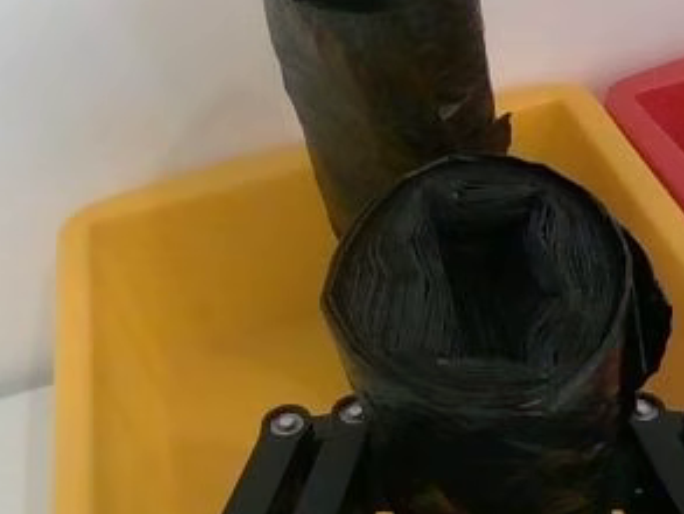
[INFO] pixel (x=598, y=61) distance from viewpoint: 32 cm
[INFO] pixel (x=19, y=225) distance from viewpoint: 32 cm
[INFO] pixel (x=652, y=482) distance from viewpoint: 14 cm
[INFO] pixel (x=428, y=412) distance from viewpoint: 13 cm
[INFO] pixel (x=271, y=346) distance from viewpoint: 34 cm
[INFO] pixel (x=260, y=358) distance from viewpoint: 34 cm
